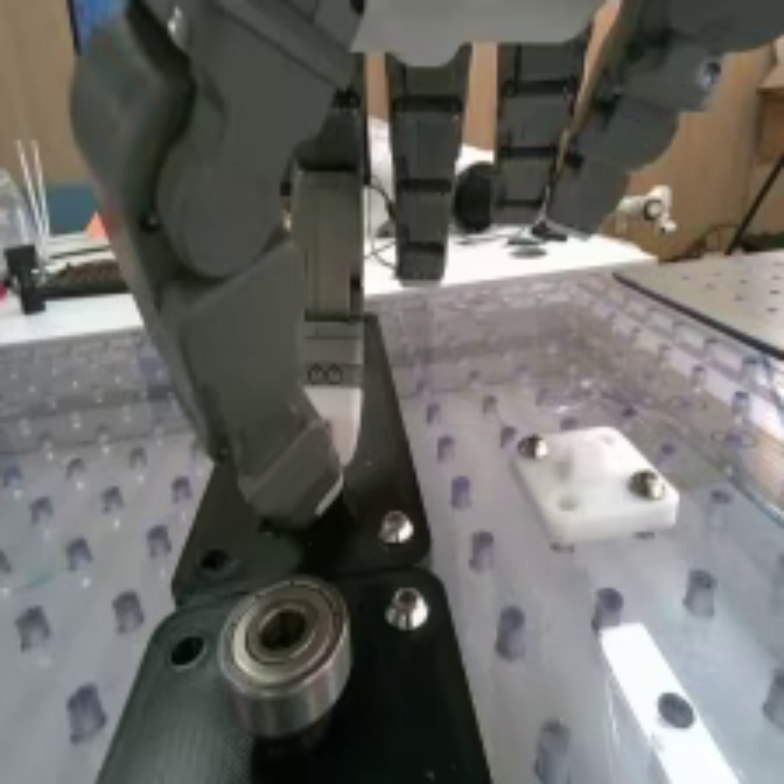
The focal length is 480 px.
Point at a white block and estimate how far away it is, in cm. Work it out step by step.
Location: (596, 484)
Opposite edges: (530, 493), (658, 474)
Size in the image = √((658 − 530)² + (493 − 474)²) = 129 px
Real size ≈ 3.7 cm
Distance = focal length × real size ÷ size in the image = 480 × 3.7 ÷ 129 = 13.8 cm
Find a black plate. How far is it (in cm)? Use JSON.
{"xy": [393, 684], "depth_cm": 9.4}
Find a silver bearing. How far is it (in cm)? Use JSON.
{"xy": [285, 656], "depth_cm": 8.3}
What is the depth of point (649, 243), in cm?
272.0
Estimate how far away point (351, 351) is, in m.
0.143
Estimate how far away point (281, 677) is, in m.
0.080
